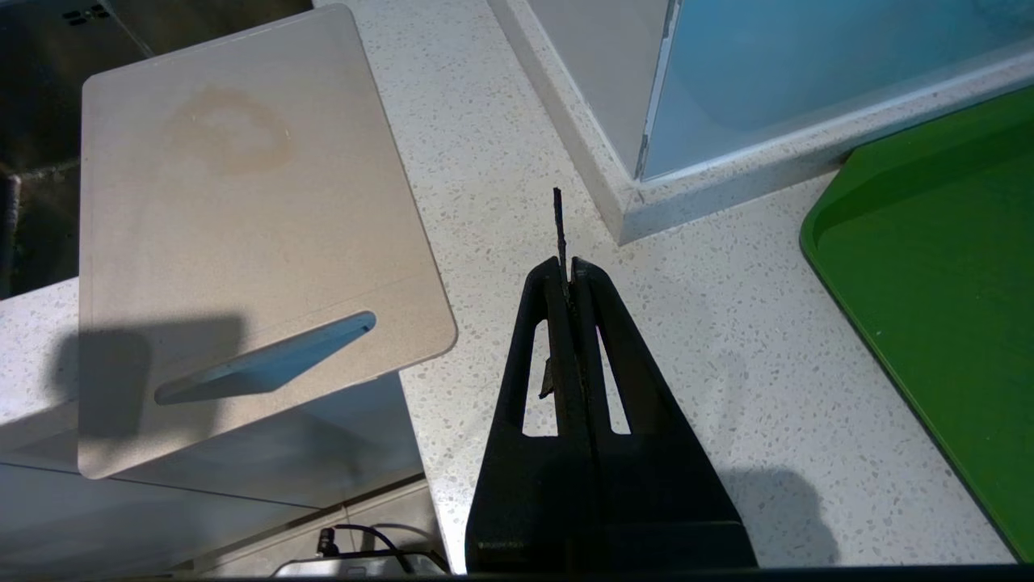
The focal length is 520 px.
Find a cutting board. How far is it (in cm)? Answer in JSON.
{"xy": [243, 225], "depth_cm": 39.5}
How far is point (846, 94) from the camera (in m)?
0.34
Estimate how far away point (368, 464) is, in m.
0.79
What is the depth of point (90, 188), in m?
0.41
